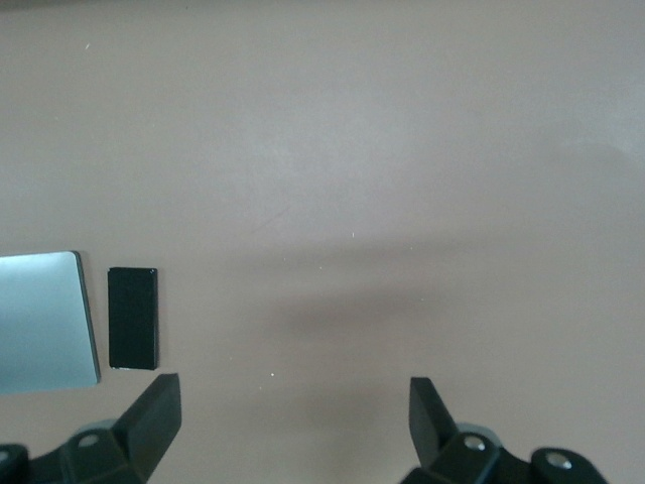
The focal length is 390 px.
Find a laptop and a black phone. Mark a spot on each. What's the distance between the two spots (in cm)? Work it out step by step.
Laptop: at (42, 322), depth ~ 58.1 cm
Black phone: at (133, 317), depth ~ 58.1 cm
Gap across the image ~ 13.8 cm
Depth gap = 58.1 - 58.1 = 0.0 cm
Total distance = sqrt(gap across the image**2 + depth gap**2) = sqrt(13.8**2 + 0.0**2) = 13.8 cm
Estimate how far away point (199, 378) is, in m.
0.605
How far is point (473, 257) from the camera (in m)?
0.585
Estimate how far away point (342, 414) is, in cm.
61.4
